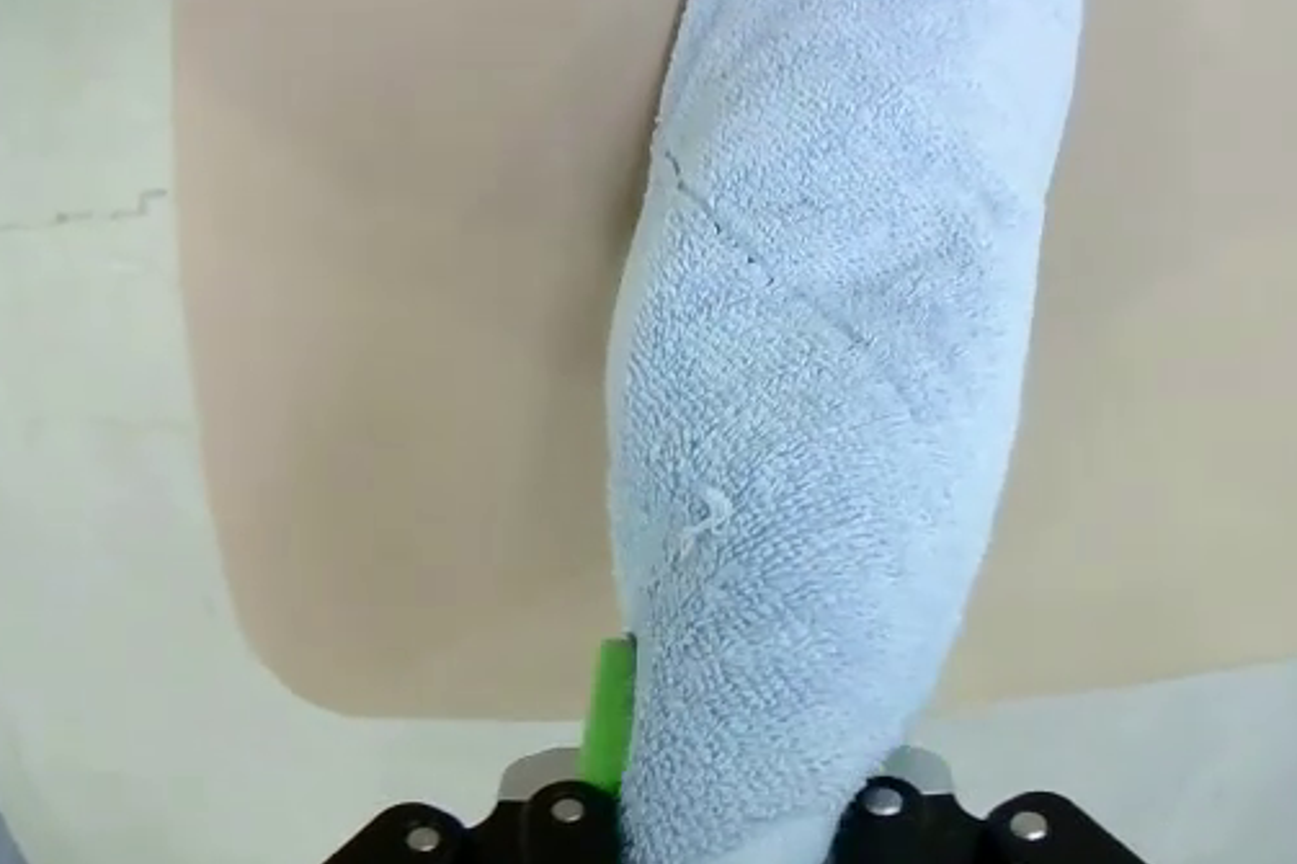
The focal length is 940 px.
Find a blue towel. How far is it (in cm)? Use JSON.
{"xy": [847, 393], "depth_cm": 12.9}
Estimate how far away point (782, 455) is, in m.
0.126
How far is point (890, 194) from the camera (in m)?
0.141
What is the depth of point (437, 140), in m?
0.229
